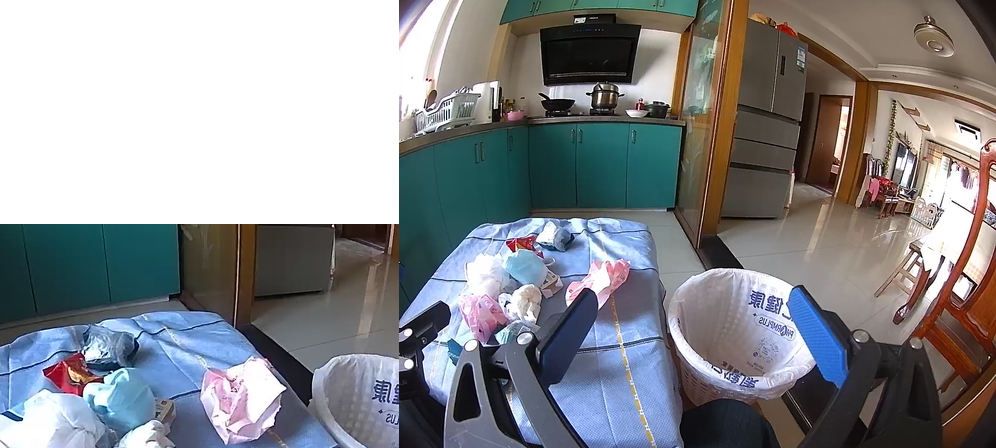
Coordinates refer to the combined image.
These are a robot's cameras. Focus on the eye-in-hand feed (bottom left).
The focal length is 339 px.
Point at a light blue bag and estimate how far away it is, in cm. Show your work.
Position in the image: (122, 398)
Edge pixels: (96, 415), (149, 385)
Apparent size = √((149 − 96)² + (415 − 385)²) = 61 px
Physical size ≈ 5.8 cm
Distance = focal length × physical size ÷ apparent size = 339 × 5.8 ÷ 61 = 32.2 cm
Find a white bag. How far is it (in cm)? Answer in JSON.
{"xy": [59, 431], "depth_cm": 28.1}
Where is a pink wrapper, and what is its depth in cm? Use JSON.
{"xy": [240, 406], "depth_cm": 33.1}
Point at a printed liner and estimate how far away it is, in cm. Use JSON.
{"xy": [392, 429], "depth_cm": 50.0}
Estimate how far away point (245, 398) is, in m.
0.338
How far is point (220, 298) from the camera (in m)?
1.585
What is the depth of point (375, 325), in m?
1.732
